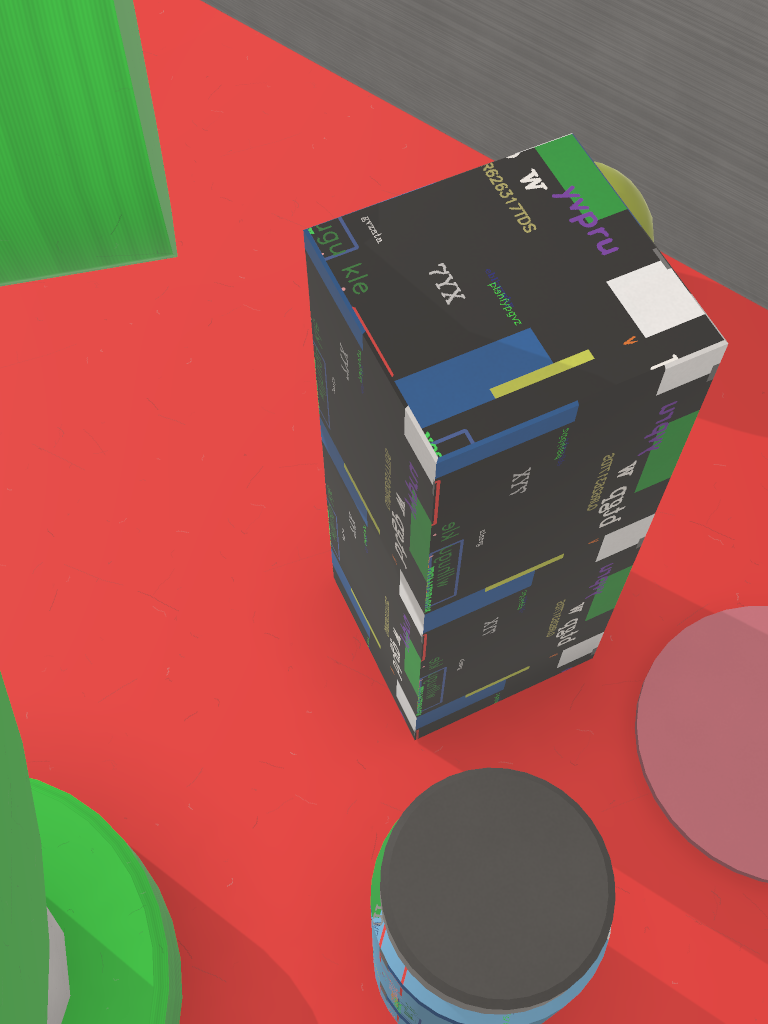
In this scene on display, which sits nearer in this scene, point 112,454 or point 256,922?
point 256,922

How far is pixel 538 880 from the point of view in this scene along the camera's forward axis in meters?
0.281

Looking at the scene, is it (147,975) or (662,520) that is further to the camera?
(662,520)

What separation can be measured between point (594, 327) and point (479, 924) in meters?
0.139

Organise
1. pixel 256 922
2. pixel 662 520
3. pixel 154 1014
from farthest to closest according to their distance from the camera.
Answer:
1. pixel 662 520
2. pixel 256 922
3. pixel 154 1014

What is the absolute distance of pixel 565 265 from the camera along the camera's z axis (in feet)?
0.917

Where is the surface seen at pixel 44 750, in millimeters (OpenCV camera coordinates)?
(-122, 85, 429)

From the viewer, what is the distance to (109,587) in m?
0.459

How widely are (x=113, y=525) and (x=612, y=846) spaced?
0.223 m

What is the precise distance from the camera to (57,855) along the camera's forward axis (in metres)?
0.377

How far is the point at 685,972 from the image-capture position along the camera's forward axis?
394 mm

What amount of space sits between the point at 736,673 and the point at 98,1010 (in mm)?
246

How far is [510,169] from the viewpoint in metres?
0.293

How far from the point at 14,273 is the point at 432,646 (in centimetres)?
19.4

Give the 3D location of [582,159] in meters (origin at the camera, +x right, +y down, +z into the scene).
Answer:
(0.049, -0.087, 0.295)

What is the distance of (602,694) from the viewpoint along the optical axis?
439 mm

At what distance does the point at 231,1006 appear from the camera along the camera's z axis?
0.389 meters
